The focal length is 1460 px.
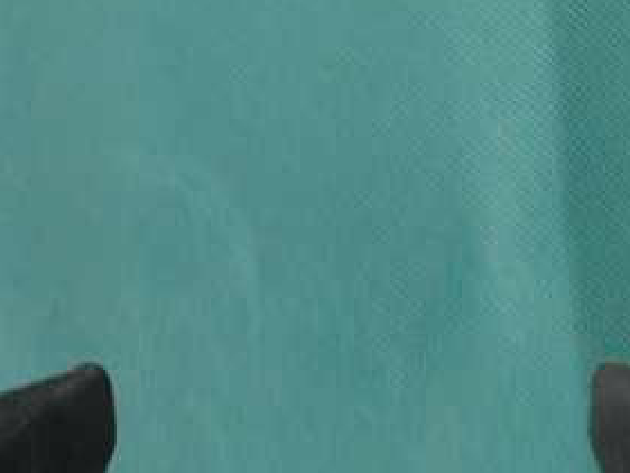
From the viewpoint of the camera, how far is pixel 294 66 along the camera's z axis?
11.39 inches

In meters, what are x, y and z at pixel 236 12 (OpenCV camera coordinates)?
(-0.016, -0.044, 0.294)

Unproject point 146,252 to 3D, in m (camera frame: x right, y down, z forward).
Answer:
(-0.032, 0.003, 0.278)

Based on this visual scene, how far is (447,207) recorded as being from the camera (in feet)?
0.91

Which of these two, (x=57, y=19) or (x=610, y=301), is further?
(x=57, y=19)

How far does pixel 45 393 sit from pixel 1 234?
148 millimetres

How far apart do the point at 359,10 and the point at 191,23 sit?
0.03m

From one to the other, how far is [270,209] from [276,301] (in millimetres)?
18

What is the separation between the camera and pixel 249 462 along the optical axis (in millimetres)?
262

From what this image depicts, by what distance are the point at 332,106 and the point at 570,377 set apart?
7.0 centimetres

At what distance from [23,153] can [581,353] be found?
0.11 meters

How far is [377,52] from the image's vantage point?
0.29m

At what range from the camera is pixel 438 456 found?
260 millimetres

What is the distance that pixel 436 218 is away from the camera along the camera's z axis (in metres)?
0.28

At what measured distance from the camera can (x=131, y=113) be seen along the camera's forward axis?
0.945ft

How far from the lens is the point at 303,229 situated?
277mm

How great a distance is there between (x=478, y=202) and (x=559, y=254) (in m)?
0.02

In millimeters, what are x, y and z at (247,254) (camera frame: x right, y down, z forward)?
(-13, 3, 276)

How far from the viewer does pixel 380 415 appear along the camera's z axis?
26.4 cm
